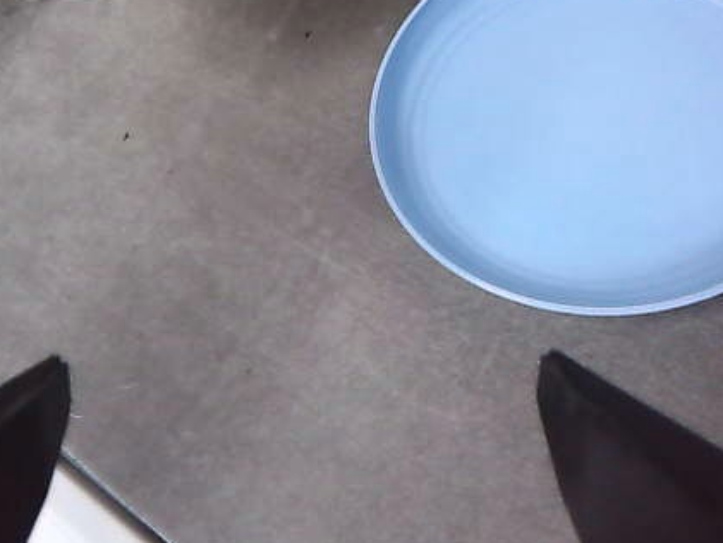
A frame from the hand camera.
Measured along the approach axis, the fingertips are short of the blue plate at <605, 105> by 0.241 m.
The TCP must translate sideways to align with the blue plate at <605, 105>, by 0.137 m to the right.
